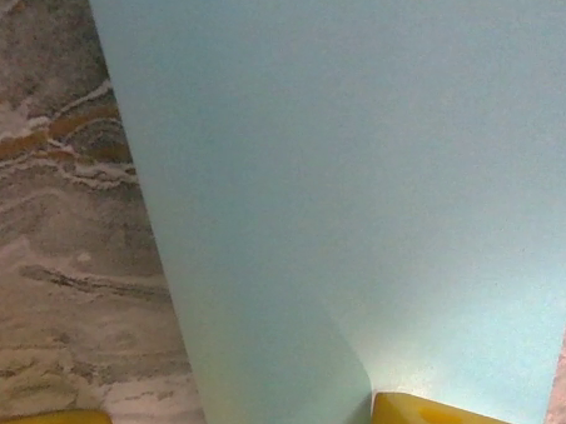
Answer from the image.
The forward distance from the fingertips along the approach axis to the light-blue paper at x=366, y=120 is 0.01 metres.
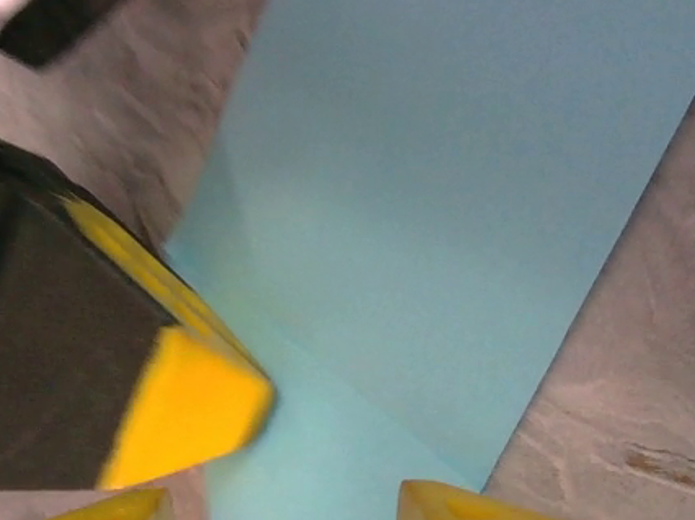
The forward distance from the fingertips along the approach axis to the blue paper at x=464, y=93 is 0.06 metres.
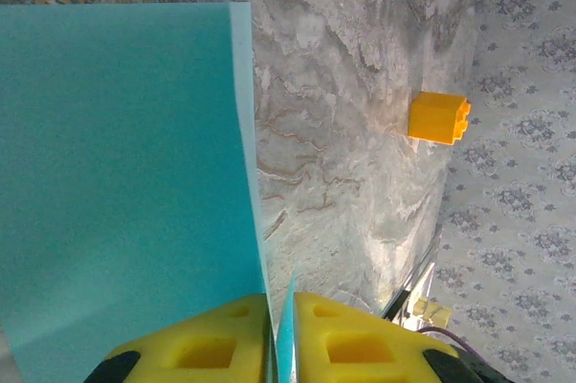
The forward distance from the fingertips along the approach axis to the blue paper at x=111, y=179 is 0.02 metres.
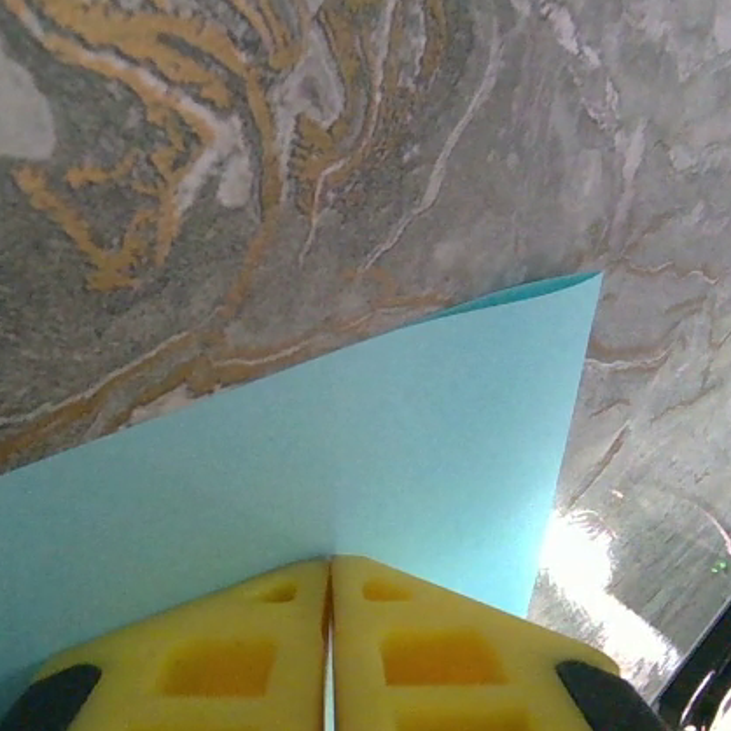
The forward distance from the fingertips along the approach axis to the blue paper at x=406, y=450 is 0.01 metres.
